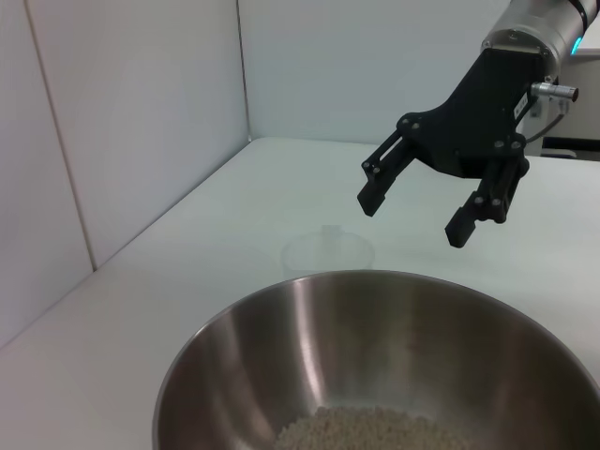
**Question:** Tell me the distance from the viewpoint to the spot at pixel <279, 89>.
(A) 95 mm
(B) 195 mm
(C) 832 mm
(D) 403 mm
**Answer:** (C) 832 mm

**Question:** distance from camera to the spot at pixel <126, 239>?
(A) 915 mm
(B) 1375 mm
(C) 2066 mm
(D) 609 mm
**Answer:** (D) 609 mm

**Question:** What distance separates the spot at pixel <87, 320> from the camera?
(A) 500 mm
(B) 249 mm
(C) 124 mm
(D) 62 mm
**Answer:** (A) 500 mm

